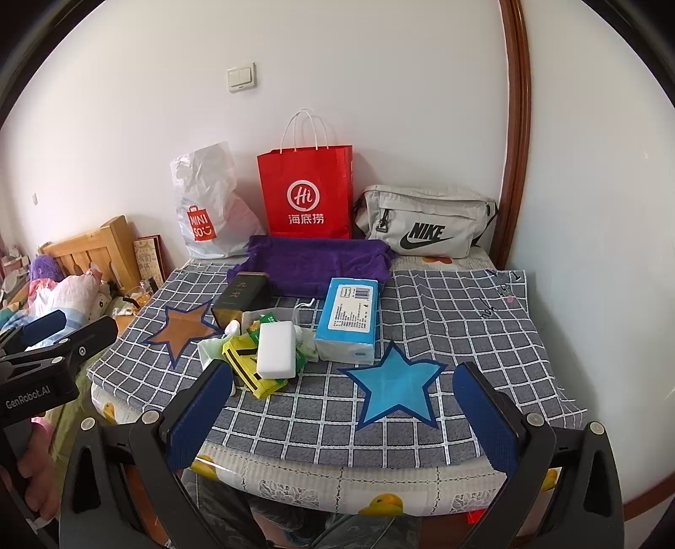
Query: Less than 30 cm from the camera: is that where the surface at (479, 322) is? Yes or no?
Result: No.
Query: What is the distance between the surface at (155, 158) and the surface at (346, 505), measured point to point? I need it in centimeters.
Result: 110.7 cm.
Query: For the log: distance between the surface at (220, 233) and the surface at (153, 297)? I need it in centimeters.
Result: 25.3 cm.
Query: Could you estimate how far the surface at (220, 233) is from the camera? I need it in centimeters.
Result: 62.8 cm.
Query: How far does the surface at (144, 216) sit from the surface at (466, 452)? I need it in centimeters.
Result: 125.0 cm.
